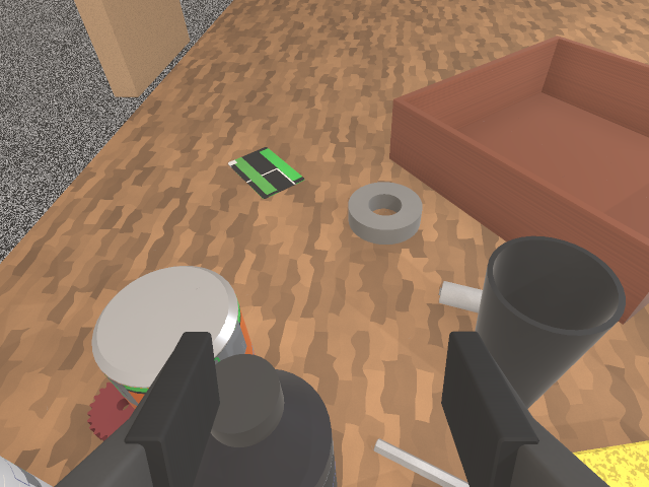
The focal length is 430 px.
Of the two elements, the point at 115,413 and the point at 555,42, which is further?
the point at 555,42

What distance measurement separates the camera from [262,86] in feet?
2.10

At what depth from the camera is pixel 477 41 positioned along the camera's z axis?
0.72 meters

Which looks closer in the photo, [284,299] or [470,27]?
[284,299]

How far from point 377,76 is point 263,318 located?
1.484 ft

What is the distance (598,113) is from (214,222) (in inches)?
18.98

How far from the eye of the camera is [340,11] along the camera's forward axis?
0.86 meters

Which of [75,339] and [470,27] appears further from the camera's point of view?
[470,27]

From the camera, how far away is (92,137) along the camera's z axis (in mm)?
2291

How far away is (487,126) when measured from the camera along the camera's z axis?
0.53 m

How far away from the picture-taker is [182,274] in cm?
23.7

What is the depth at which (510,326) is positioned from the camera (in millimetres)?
213

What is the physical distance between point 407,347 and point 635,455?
14.4 centimetres

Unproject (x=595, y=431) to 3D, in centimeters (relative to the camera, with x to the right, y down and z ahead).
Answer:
(17.3, 12.0, 27.2)

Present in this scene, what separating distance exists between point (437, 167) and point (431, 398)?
23.1cm

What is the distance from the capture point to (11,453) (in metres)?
0.28

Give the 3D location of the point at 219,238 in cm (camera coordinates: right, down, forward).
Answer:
(-10.2, -0.4, 41.4)
